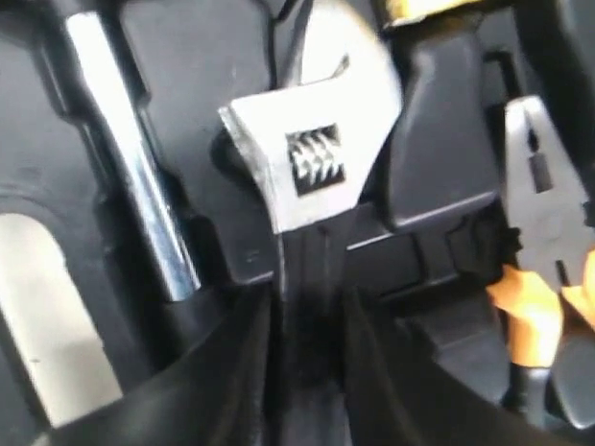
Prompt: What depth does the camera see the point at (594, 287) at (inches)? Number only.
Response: 5.5

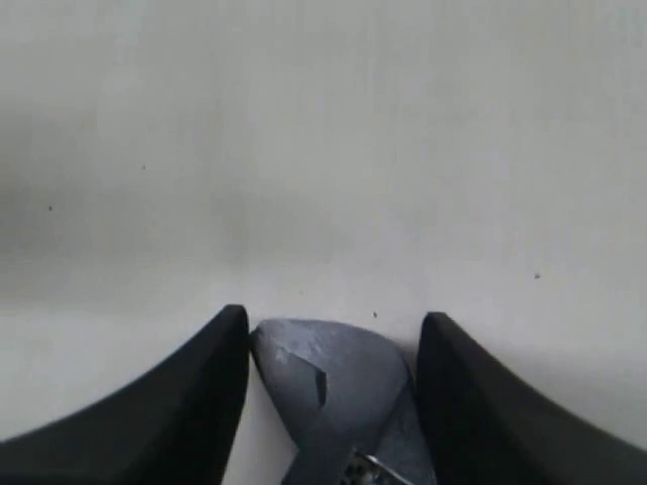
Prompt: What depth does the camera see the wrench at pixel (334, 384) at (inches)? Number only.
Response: 4.3

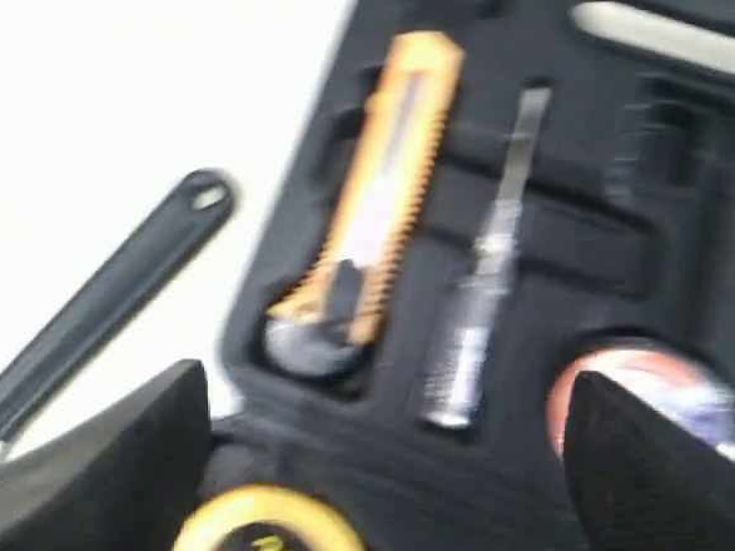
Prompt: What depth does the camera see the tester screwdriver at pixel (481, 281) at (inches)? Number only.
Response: 8.7

